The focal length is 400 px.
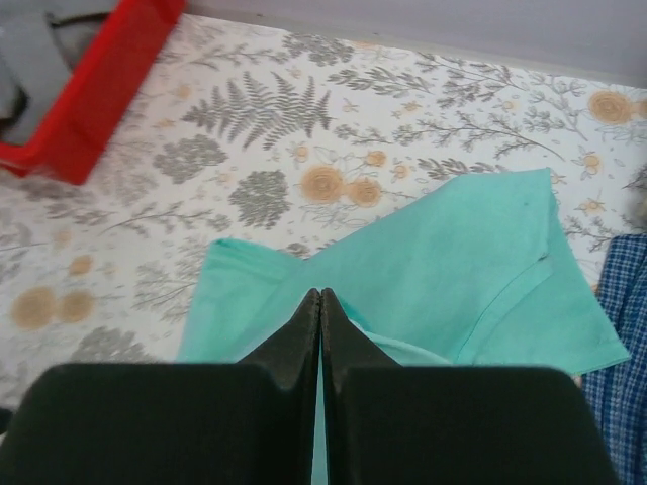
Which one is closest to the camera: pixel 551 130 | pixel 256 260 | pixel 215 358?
pixel 215 358

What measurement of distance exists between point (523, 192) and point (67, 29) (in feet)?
1.492

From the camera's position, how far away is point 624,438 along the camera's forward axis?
28.0 cm

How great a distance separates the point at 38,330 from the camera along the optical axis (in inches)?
13.71

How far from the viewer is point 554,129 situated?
0.379 meters

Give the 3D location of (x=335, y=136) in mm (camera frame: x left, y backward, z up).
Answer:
(-11, -394, 109)

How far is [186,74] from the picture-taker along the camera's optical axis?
0.435 m

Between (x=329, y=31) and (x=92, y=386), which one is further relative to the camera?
(x=329, y=31)

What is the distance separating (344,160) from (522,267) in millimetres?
186

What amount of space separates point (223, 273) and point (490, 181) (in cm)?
23.5

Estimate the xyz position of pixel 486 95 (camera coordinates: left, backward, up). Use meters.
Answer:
(-0.164, -0.398, 0.153)

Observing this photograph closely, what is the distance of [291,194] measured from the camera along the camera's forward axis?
376 mm

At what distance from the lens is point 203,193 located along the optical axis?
1.256 feet

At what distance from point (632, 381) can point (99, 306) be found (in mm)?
435

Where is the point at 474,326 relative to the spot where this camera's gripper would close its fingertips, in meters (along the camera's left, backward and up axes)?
(-0.111, -0.138, -0.039)

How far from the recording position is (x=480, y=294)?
289mm

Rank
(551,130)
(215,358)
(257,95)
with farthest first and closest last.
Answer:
(257,95)
(551,130)
(215,358)

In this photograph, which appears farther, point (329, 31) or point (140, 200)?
point (329, 31)

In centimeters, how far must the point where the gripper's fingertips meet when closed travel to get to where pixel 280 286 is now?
19.7

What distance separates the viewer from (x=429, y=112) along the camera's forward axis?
39.6 centimetres

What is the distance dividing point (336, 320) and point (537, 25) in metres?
0.420

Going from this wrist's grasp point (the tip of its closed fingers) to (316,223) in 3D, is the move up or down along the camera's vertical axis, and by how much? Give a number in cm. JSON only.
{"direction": "up", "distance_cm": 4.0}

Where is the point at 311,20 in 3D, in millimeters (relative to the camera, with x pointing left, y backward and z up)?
(14, -451, 259)

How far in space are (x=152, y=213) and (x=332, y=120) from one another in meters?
0.199

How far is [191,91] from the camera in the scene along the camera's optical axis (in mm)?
427

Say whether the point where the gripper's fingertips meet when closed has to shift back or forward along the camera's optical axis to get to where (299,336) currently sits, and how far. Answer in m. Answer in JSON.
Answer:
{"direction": "back", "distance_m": 0.052}
